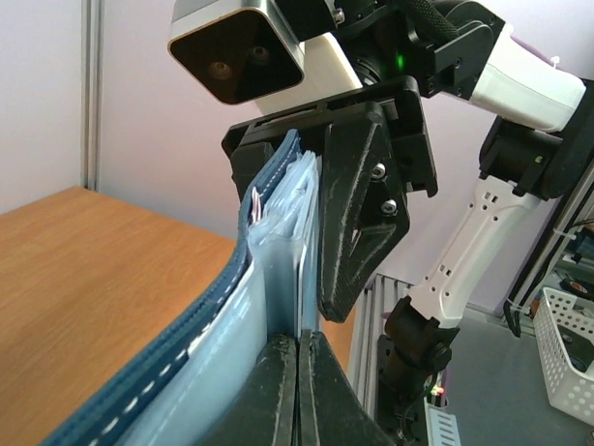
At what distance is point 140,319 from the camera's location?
56.8 cm

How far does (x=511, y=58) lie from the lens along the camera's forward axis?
1.004 feet

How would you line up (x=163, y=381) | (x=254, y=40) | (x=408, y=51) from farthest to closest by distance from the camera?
(x=408, y=51) > (x=254, y=40) > (x=163, y=381)

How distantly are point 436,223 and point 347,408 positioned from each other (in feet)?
2.54

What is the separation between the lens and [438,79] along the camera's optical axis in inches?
9.79

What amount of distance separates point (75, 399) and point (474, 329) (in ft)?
2.25

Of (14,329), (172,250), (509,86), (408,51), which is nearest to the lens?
(408,51)

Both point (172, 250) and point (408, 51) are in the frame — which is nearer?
point (408, 51)

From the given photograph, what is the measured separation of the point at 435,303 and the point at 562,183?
196 millimetres

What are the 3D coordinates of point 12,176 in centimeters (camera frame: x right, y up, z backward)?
(-54.8, 8.9, -71.7)

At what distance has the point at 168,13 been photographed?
72.8cm

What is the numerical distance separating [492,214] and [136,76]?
73.1 centimetres

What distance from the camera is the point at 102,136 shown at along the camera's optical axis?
2.830 feet

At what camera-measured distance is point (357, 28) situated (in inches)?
8.31

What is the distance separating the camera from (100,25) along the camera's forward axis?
76.1 cm

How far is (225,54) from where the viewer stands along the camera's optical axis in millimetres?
145

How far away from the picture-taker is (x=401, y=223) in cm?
17.7

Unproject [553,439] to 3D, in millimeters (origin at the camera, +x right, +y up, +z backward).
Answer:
(374, -316, -553)

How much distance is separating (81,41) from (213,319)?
89.7 cm

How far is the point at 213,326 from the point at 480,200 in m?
0.45

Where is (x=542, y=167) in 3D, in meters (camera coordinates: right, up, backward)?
(0.262, 0.059, -0.402)

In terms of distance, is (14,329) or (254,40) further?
(14,329)

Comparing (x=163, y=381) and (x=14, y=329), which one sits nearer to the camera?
(x=163, y=381)
